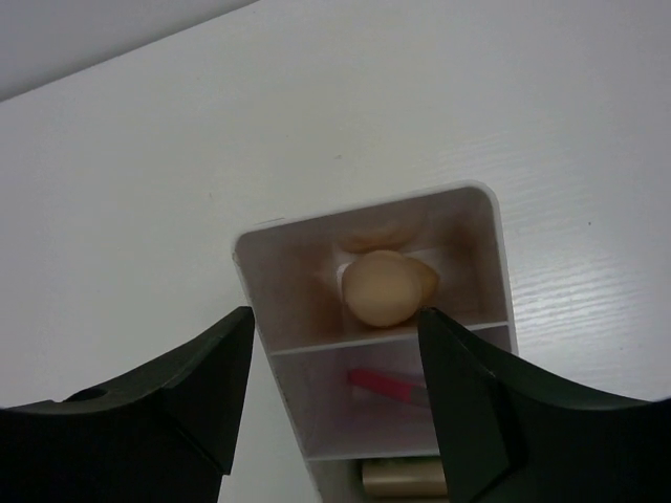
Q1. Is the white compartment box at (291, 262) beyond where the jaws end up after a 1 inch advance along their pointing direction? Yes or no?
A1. yes

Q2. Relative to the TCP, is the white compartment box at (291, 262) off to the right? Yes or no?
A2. no

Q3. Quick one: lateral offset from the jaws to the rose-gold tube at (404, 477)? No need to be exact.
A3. 4 centimetres to the right

